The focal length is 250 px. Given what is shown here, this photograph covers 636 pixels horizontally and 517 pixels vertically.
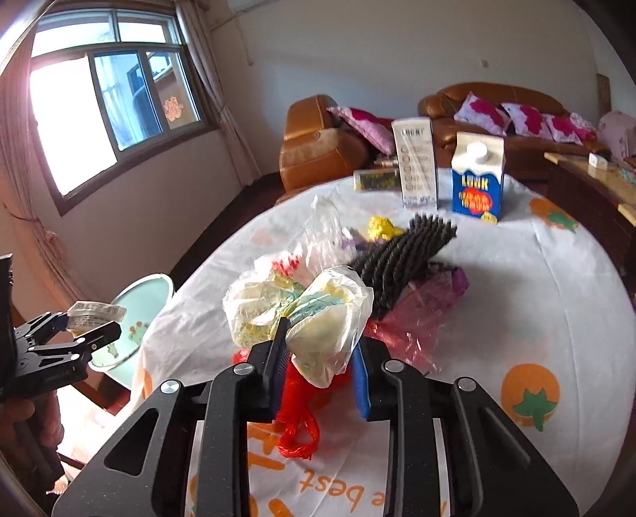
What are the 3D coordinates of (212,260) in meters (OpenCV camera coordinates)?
(-0.154, -0.001, 0.351)

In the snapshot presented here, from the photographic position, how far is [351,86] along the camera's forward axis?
6.766 feet

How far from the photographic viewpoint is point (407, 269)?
160mm

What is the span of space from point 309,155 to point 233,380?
4.077 feet

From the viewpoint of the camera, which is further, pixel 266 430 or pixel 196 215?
pixel 196 215

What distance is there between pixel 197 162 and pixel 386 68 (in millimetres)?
2096

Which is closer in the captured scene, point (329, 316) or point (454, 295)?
point (329, 316)

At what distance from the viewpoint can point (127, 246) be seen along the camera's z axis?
3.816 feet

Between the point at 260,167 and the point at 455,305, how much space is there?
2.834 metres

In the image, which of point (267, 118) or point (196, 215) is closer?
point (196, 215)

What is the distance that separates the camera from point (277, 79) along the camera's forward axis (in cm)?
207.3

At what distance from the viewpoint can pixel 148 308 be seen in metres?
0.426

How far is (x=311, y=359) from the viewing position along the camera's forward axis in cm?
11.0

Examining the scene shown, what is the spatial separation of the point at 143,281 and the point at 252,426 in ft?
1.317

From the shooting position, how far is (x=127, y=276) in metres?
1.142

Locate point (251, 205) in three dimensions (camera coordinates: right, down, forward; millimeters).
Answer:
(-657, -578, 2434)

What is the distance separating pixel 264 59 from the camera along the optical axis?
1.925m
